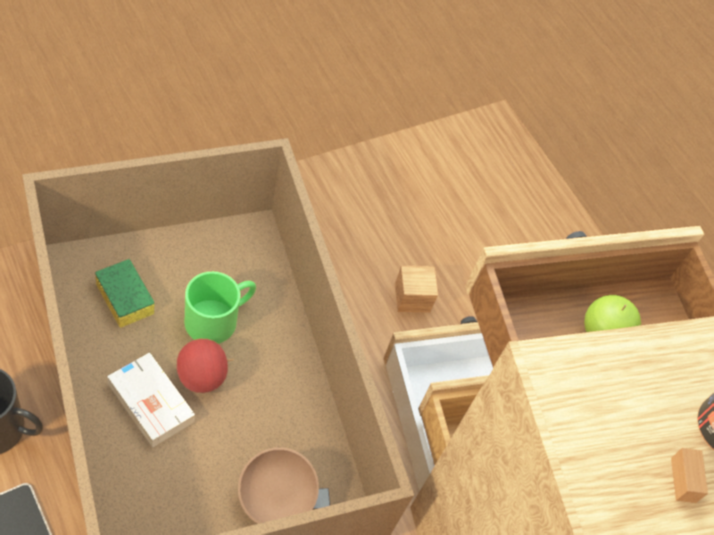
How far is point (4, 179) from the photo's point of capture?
274.5 cm

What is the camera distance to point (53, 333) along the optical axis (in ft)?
4.331

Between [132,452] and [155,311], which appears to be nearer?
[132,452]

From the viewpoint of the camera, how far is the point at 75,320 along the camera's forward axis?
152.1cm

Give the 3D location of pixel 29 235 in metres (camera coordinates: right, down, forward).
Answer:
(-0.871, -0.084, 2.661)

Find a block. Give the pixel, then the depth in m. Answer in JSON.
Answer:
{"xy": [416, 289], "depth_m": 1.592}

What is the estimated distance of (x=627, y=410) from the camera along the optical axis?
102.1cm

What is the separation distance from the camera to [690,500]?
97.1 cm

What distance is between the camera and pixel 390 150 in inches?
71.48

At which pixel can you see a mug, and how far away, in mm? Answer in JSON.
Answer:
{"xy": [13, 415], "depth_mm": 1345}

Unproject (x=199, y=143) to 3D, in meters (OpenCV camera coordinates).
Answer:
(-0.460, -0.364, 2.927)

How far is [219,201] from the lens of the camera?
1.631 m

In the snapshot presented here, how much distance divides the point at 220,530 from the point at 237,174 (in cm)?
54.9

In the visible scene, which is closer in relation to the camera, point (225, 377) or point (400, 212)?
point (225, 377)

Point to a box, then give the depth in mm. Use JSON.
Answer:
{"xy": [151, 399], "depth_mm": 1441}

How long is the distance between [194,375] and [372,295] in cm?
34.7

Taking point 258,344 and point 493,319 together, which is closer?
point 493,319

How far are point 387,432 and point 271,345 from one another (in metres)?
0.306

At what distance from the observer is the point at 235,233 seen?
1657 millimetres

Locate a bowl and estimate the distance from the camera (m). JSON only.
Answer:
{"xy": [278, 485], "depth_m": 1.404}

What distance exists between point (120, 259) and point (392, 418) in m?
0.498
